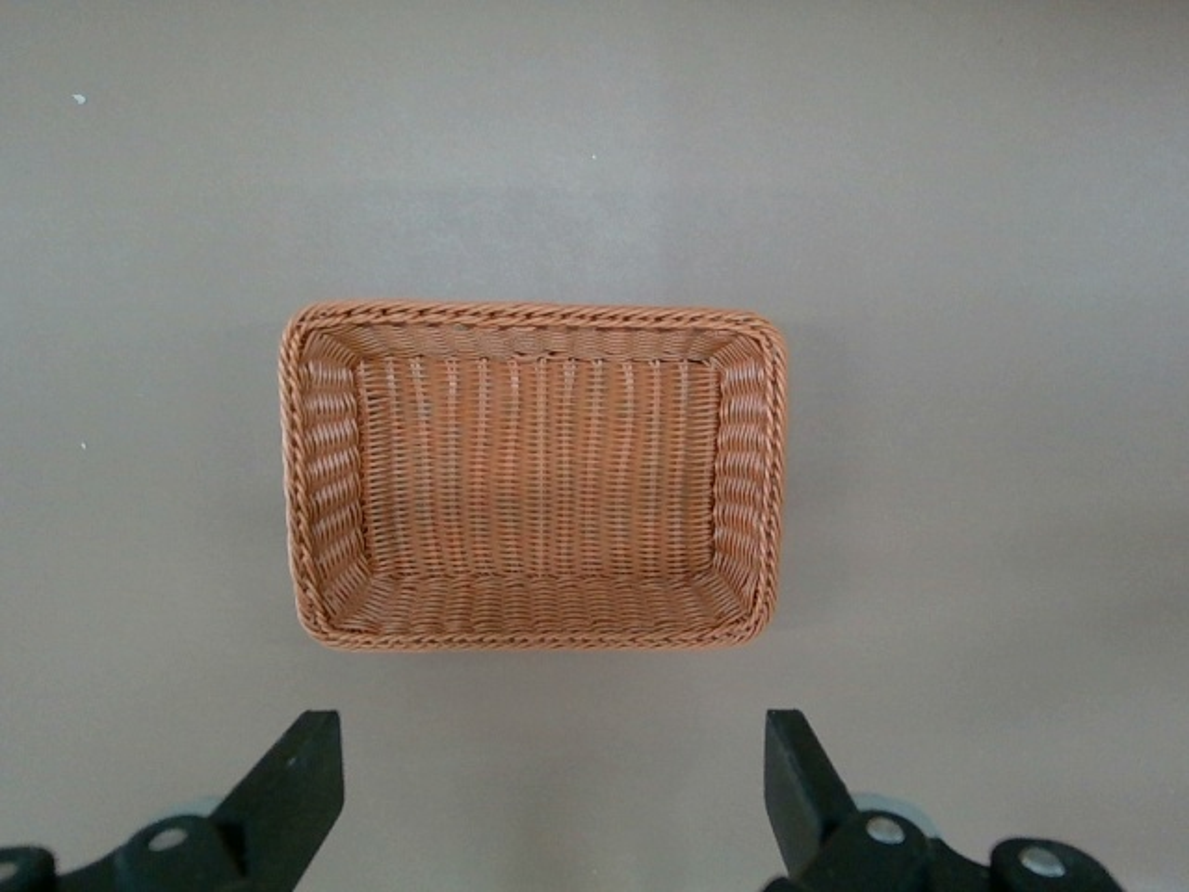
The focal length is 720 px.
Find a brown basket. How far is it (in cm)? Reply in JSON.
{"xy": [517, 474], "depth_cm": 55.4}
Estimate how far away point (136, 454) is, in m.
0.54
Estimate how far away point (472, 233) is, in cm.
52.7
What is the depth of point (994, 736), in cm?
62.5
